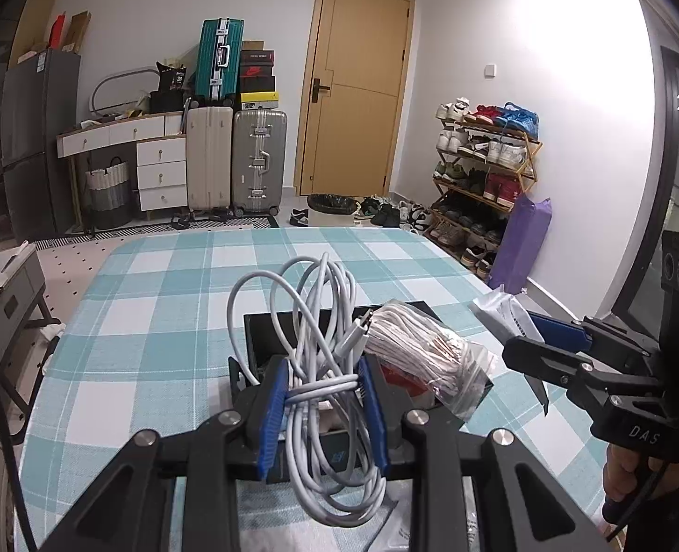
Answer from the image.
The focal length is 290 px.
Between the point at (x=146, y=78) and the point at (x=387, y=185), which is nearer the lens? The point at (x=146, y=78).
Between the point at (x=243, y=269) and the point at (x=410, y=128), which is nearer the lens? The point at (x=243, y=269).
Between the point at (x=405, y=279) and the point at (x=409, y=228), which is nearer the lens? The point at (x=405, y=279).
